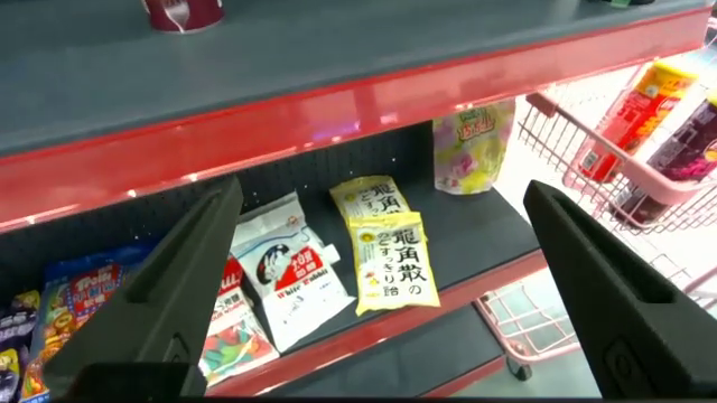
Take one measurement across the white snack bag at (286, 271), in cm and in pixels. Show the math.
Actual size: about 14.1 cm
Edges: (254, 287), (334, 249)
Size in pixels = sqrt((334 - 254)^2 + (287 - 249)^2) = 89 px
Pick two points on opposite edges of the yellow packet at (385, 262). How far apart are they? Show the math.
Actual size: about 12.2 cm
Edges: (355, 266), (428, 258)
Size in pixels = sqrt((428 - 355)^2 + (266 - 258)^2) = 73 px
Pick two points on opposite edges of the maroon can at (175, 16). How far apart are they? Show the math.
Actual size: about 6.1 cm
Edges: (149, 16), (222, 16)
Size in pixels = 222 - 149 = 73 px
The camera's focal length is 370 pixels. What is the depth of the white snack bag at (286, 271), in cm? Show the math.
Distance from the camera = focal length * actual size / size in pixels = 370 * 14.1 / 89 = 58.6 cm
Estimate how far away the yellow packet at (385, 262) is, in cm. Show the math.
Distance from the camera = focal length * actual size / size in pixels = 370 * 12.2 / 73 = 61.8 cm
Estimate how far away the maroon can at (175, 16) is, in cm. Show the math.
Distance from the camera = focal length * actual size / size in pixels = 370 * 6.1 / 73 = 30.9 cm
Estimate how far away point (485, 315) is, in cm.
96.3
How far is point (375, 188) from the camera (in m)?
0.733
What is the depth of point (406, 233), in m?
0.654
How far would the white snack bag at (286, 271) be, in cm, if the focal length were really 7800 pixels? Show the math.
Distance from the camera = focal length * actual size / size in pixels = 7800 * 14.1 / 89 = 1235.7 cm
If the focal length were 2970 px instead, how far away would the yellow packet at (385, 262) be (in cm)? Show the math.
Distance from the camera = focal length * actual size / size in pixels = 2970 * 12.2 / 73 = 496.4 cm
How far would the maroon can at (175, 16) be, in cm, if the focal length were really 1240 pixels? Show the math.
Distance from the camera = focal length * actual size / size in pixels = 1240 * 6.1 / 73 = 103.6 cm
